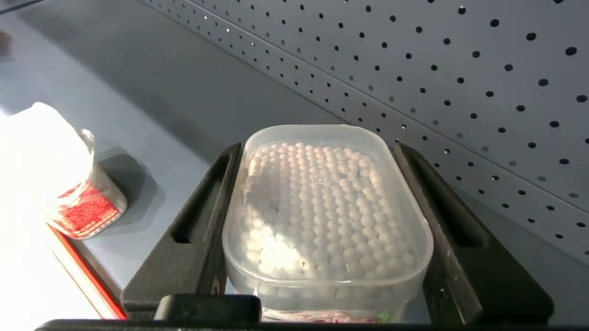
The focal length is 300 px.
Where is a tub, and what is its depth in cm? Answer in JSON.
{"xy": [321, 229], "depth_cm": 10.3}
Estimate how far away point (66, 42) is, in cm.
47.7
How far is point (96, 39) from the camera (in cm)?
48.7
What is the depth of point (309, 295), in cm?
8.7
